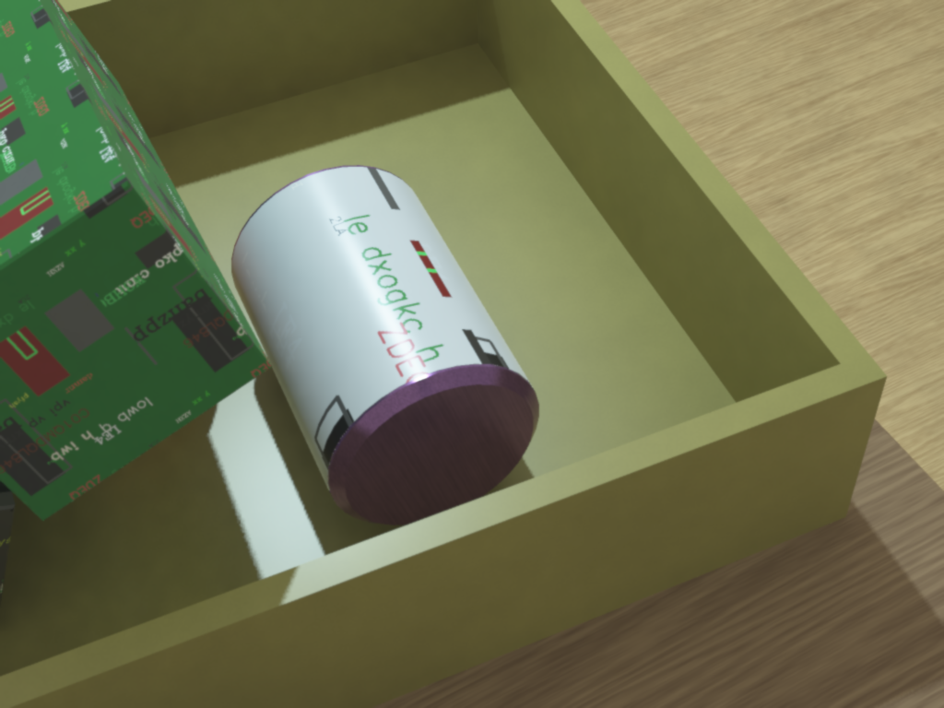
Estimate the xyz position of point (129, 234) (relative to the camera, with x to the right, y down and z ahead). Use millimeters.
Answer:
(-85, -30, 369)

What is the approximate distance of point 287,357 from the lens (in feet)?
1.607

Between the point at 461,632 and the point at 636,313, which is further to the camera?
the point at 636,313

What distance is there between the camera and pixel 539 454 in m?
0.526

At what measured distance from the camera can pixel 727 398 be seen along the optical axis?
1.774 feet

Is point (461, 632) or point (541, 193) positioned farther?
point (541, 193)

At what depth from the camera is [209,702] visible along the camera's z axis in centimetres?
42.5

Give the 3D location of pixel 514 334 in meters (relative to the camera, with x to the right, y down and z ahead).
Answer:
(0.016, -0.008, 0.564)

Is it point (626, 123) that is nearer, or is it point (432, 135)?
point (626, 123)

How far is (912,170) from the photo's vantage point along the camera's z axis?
1707mm

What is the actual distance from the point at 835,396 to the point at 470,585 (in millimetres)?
124

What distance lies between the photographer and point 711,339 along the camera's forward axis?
54.2cm

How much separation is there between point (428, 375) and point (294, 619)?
0.285 feet

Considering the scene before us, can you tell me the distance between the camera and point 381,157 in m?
0.631

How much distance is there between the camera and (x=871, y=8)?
1.908 m

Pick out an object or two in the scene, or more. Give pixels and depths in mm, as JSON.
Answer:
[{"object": "can", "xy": [382, 347], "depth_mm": 464}]

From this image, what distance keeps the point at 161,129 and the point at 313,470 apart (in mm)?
198

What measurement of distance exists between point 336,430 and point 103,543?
10.2cm
